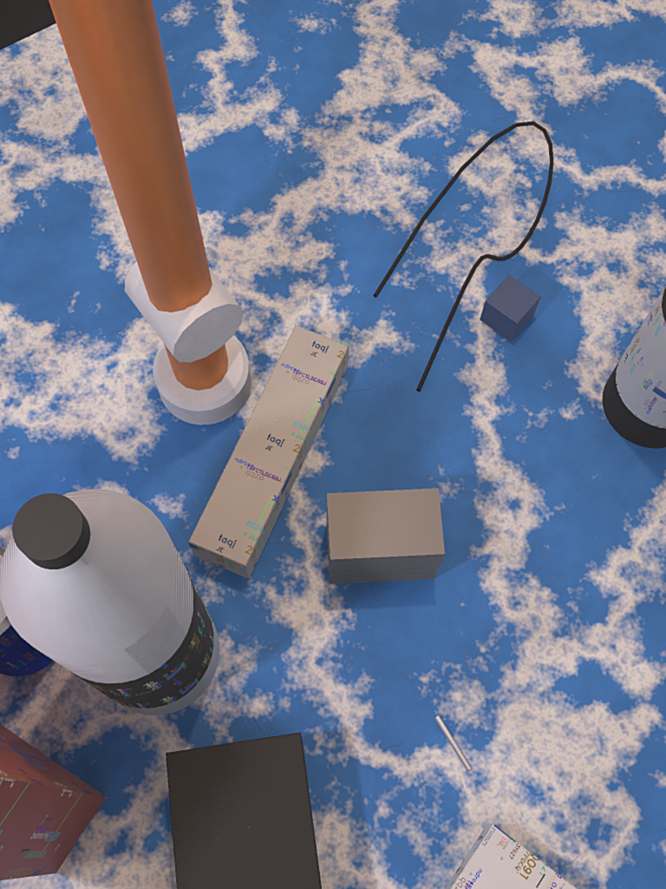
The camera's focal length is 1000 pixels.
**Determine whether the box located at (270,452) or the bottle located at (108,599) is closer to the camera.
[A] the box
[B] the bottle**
B

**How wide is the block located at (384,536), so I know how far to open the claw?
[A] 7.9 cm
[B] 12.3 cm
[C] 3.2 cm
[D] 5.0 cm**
A

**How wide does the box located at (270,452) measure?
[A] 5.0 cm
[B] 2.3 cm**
A

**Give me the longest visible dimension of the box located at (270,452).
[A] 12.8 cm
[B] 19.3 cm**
B

